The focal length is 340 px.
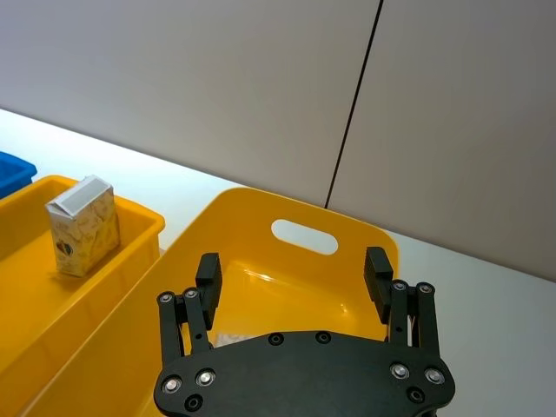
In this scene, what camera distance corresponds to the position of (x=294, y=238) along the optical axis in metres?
0.513

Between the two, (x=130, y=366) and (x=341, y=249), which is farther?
(x=341, y=249)

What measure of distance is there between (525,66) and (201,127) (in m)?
0.446

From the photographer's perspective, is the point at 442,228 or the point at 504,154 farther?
the point at 442,228

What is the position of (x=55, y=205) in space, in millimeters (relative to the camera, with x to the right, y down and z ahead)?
(-222, -2, 335)

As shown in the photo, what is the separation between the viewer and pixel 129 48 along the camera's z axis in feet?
1.713

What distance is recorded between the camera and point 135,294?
0.877 ft

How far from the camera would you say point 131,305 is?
26.4cm

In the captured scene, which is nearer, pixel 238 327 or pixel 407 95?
pixel 238 327

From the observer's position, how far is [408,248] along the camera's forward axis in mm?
540

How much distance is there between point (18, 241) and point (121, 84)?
0.296 m

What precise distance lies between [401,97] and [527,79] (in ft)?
0.448

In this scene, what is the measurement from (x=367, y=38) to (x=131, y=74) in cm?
37.2

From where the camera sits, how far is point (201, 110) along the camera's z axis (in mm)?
548

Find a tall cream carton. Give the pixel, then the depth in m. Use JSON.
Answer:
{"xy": [83, 226], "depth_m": 0.355}

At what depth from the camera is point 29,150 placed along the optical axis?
58.7 cm

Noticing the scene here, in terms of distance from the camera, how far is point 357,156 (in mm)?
513

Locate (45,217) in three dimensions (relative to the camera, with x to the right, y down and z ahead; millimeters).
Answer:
(-301, 13, 437)
